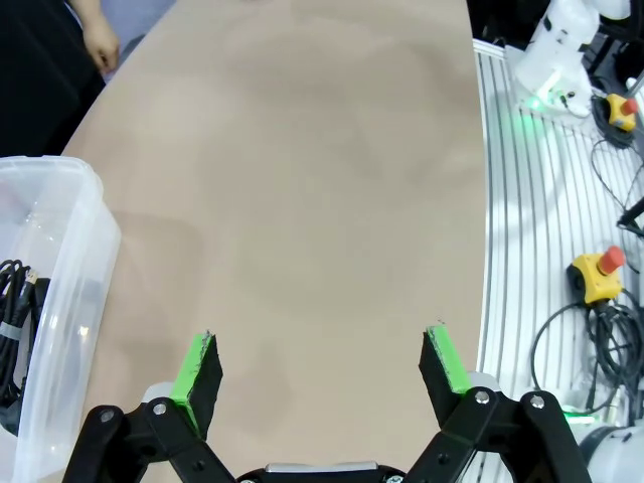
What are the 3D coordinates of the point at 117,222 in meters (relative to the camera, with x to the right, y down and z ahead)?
(-0.245, -0.029, 0.392)

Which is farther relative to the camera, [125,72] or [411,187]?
[125,72]

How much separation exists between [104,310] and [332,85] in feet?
1.37

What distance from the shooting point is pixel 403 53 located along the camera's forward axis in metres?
0.53

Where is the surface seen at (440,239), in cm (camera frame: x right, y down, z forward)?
(13.4, -0.8, 39.6)

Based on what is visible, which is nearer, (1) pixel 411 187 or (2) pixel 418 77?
(1) pixel 411 187

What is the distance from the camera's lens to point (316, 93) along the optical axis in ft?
1.57

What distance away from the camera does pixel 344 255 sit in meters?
0.39

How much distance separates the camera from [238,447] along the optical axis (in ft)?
1.00

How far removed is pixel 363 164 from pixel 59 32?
23.67 inches

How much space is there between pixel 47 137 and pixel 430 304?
0.67m

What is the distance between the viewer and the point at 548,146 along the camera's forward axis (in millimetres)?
653

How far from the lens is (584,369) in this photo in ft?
1.55

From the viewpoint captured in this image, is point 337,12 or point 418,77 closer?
point 418,77

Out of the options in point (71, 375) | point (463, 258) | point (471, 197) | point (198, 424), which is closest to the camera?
point (198, 424)

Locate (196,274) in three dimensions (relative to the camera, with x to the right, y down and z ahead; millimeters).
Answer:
(-132, 29, 372)

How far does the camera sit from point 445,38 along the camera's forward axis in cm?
55.4

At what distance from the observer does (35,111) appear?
45.9cm

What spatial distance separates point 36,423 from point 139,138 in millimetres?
378

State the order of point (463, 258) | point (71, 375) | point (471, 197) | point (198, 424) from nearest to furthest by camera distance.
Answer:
point (198, 424) < point (71, 375) < point (463, 258) < point (471, 197)

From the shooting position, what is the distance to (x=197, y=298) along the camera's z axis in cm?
36.2

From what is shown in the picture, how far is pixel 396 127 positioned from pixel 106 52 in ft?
2.10

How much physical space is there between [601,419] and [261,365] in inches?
20.51
